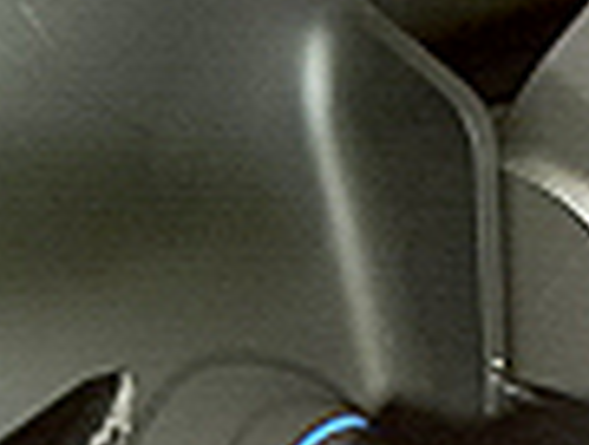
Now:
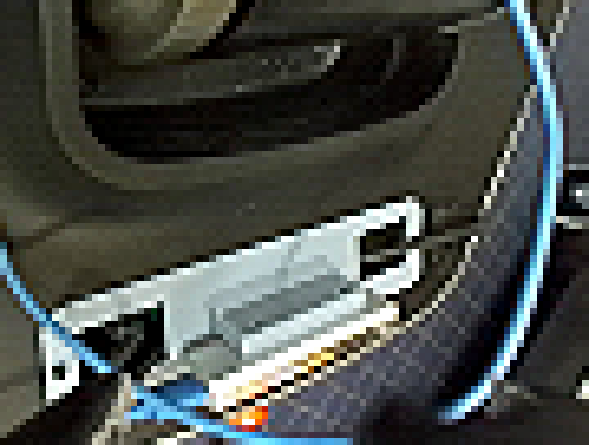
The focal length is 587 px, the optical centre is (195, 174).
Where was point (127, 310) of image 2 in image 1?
out of view
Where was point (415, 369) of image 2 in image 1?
out of view
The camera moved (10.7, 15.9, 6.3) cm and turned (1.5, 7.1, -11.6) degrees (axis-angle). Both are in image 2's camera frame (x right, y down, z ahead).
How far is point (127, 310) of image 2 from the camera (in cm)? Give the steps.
Match in image 1: out of view, so can't triangulate
Depth ≈ 23.5 cm
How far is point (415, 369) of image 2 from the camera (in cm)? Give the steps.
Match in image 1: out of view, so can't triangulate
Depth ≈ 102.2 cm
